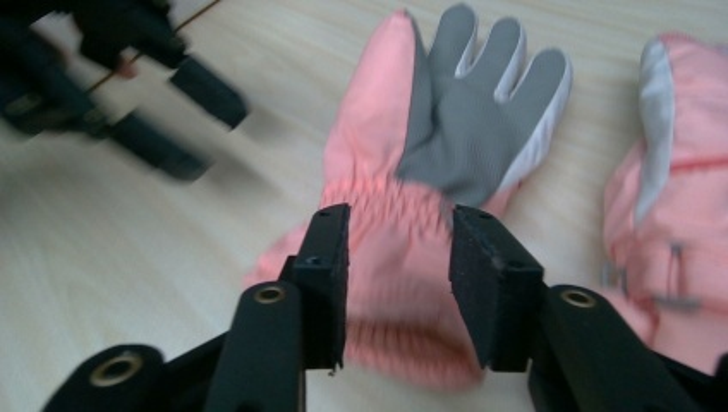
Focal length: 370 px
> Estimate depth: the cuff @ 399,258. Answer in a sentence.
Looking through the camera, the cuff @ 399,258 is about 13.9 centimeters away.
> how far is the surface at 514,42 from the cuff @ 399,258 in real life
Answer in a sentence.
The 3D distance between the cuff @ 399,258 and the surface at 514,42 comes to 15.2 centimeters.
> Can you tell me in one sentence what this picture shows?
A black robot gripper is held over a pink and grey glove on a pale wood-look surface, with another pink glove partly in view on the right and another dark gripper at the upper left.
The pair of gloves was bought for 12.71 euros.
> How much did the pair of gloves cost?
12.71 euros
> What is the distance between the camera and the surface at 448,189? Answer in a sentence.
As far as I can tell, the surface at 448,189 is 16.2 centimeters from the camera.
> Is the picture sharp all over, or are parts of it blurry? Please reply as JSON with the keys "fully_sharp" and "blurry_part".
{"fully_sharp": false, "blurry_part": "the dark mechanical arm at the upper left"}
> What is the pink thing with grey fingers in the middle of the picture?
It is a padded-looking winter glove.
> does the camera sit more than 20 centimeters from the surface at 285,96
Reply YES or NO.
YES.
